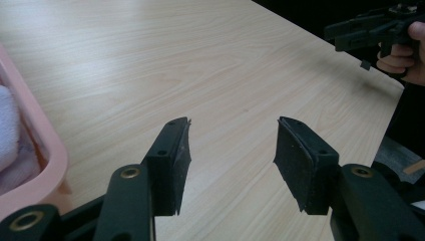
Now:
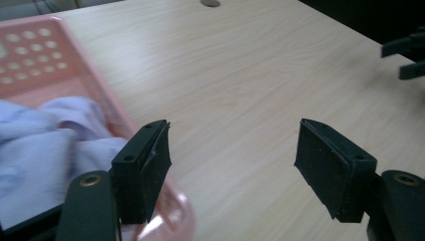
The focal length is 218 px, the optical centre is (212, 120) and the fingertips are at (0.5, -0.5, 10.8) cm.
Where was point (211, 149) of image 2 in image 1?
[146, 123]
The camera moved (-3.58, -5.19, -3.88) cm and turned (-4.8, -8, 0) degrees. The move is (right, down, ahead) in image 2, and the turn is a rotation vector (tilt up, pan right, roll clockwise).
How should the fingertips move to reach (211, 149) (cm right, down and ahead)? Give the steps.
Match in image 1: (146, 123)
Lens distortion: small
Corrected for the turn = (146, 123) rotated by (4.8, 8, 0) degrees = (178, 105)
Parallax in y = 105 - 149 = -44 px
Pixels from centre = 105 - 120 = -15 px
Depth = (focal length × move down - pixels from centre × move ahead) / parallax = (218 × (-5.19) - (-15) × (-3.88)) / (-44) = (-1131.42 - 58.2) / (-44) = -1189.62 / (-44) = 27.0 cm
Right of the camera = (x - centre x) × depth / focal length = (211 - 212) × 27.0 / 218 = -0.1 cm
Down from the camera = (y - centre y) × depth / focal length = (149 - 120) × 27.0 / 218 = 3.6 cm
Offset = (right, down, depth) - fingertips = (-0.1, 3.6, 27.0) - (0.5, -0.5, 10.8) = (-0.6, 4.1, 16.2) cm
Between the fingers? no
